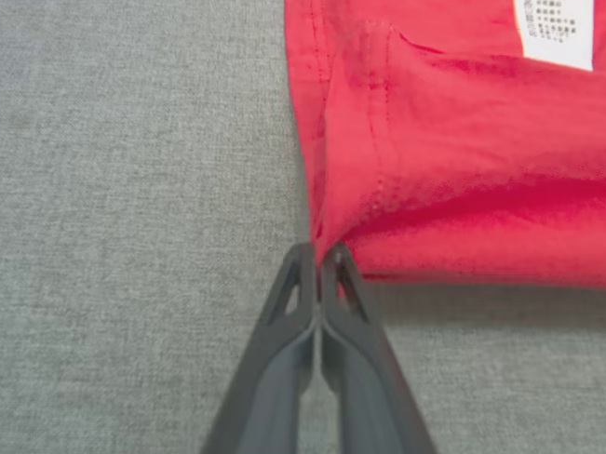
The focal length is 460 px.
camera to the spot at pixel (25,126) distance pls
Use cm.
Maybe 15.3 cm.
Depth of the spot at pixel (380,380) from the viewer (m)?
It's 0.069 m away.
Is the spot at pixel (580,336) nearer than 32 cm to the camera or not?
Yes.
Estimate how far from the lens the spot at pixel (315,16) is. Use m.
Close to 0.196 m.
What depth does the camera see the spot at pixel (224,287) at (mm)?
It's about 129 mm away.
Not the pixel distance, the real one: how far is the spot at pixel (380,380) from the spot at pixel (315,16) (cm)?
It comes to 17.1 cm.
